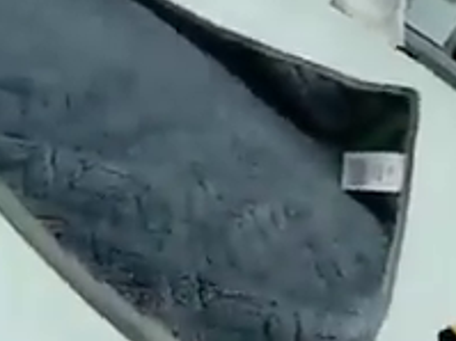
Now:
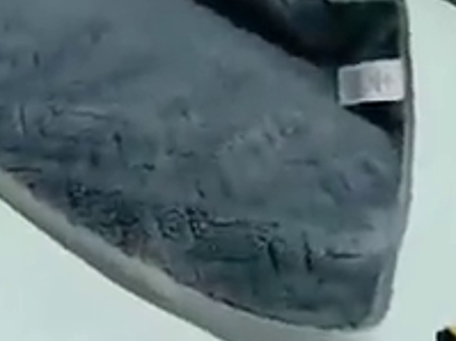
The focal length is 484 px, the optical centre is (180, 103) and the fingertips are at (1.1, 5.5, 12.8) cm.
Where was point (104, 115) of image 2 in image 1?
[128, 175]
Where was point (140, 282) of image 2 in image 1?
[149, 340]
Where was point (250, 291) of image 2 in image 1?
out of view
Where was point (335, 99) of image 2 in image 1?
[338, 183]
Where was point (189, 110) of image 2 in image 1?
[205, 180]
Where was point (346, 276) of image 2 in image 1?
out of view
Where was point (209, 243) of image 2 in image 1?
[213, 312]
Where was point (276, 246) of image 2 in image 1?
[271, 322]
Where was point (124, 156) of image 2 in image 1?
[144, 218]
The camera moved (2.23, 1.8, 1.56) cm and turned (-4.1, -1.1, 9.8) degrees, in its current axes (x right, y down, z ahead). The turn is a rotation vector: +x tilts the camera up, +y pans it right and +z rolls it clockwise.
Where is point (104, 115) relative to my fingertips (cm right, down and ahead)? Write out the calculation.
In image 1: (128, 175)
Lens distortion: small
Without the rotation = (128, 175) rotated by (4.1, 1.1, -9.8) degrees = (148, 147)
Shift in x = 148 − 104 = 44 px
Pixels from centre = 148 − 180 = -32 px
Depth = (focal length × move right − pixels from centre × move ahead) / shift = (484 × 2.23 − (-32) × 1.56) / 44 = (1079.32 − (-49.92)) / 44 = 1129.24 / 44 = 25.7 cm
Right of the camera = (x − centre x) × depth / focal length = (104 − 180) × 25.7 / 484 = -4.0 cm
Down from the camera = (y − centre y) × depth / focal length = (115 − 103) × 25.7 / 484 = 0.6 cm
From the fingertips = (right, down, depth) − fingertips = (-4.0, 0.6, 25.7) − (1.1, 5.5, 12.8) = (-5.1, -4.9, 12.9) cm
Would the fingertips close on that exact spot? no
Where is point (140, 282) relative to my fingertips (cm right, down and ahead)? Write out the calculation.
In image 1: (149, 340)
Lens distortion: large, but it has little effect on this depth
Without the rotation = (149, 340) rotated by (4.1, 1.1, -9.8) degrees = (196, 299)
Shift in x = 196 − 140 = 56 px
Pixels from centre = 196 − 180 = 16 px
Depth = (focal length × move right − pixels from centre × move ahead) / shift = (484 × 2.23 − 16 × 1.56) / 56 = (1079.32 − 24.96) / 56 = 1054.36 / 56 = 18.8 cm
Right of the camera ≈ -1.6 cm
Down from the camera ≈ 7.4 cm
From the fingertips = (right, down, depth) − fingertips = (-1.6, 7.4, 18.8) − (1.1, 5.5, 12.8) = (-2.7, 1.9, 6.0) cm
Would the fingertips close on that exact spot? no
